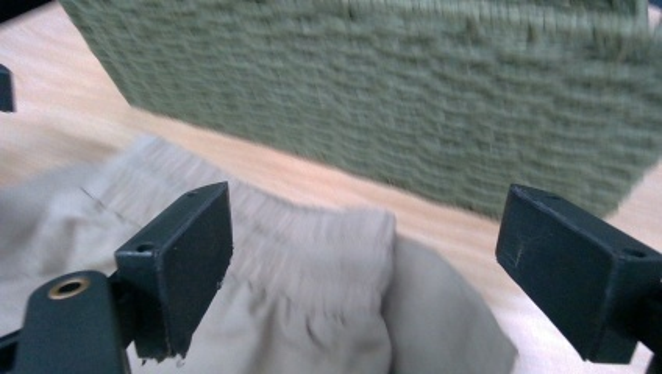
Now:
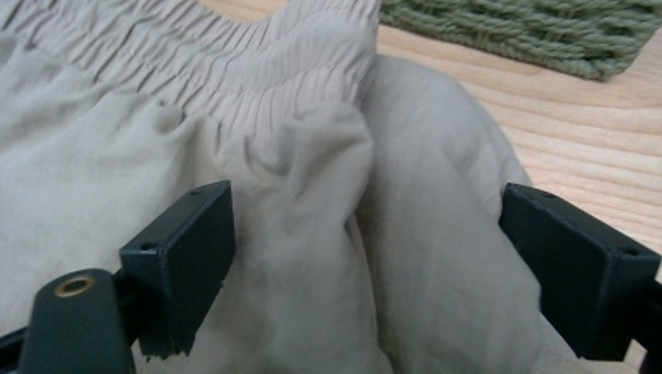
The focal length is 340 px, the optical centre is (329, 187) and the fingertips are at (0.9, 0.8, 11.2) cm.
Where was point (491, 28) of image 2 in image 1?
[482, 203]
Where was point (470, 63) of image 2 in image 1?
[469, 228]
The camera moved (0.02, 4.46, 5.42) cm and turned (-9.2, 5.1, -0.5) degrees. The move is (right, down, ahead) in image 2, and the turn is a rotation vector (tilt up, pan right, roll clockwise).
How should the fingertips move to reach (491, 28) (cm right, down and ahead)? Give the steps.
Same point in image 1: (482, 203)
Lens distortion: small
Corrected for the turn = (482, 203) rotated by (9.2, -5.1, 0.5) degrees = (448, 150)
Parallax in y = 150 - 28 = 122 px
Pixels from centre = 150 - 187 = -37 px
Depth = (focal length × move down - pixels from centre × move ahead) / parallax = (340 × 4.46 - (-37) × 5.42) / 122 = (1516.4 - (-200.54)) / 122 = 1716.94 / 122 = 14.1 cm
Right of the camera = (x - centre x) × depth / focal length = (491 - 329) × 14.1 / 340 = 6.7 cm
Down from the camera = (y - centre y) × depth / focal length = (28 - 187) × 14.1 / 340 = -6.6 cm
Offset = (right, down, depth) - fingertips = (6.7, -6.6, 14.1) - (0.9, 0.8, 11.2) = (5.8, -7.4, 2.9) cm
Between the fingers? no
